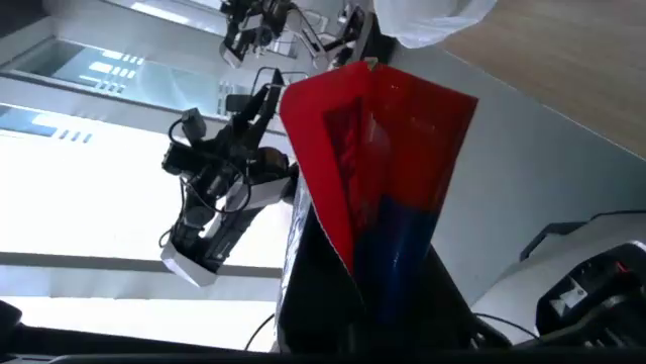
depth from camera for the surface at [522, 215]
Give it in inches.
About 47.7 in.

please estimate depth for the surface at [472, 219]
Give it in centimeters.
I'd estimate 140.8 cm.

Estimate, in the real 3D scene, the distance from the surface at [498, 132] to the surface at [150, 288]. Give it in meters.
That's roughly 2.082 m.

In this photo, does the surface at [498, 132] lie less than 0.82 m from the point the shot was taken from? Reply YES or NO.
NO

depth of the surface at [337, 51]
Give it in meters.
The depth is 2.297 m.

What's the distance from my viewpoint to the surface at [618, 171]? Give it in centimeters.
95.8 cm from the camera.

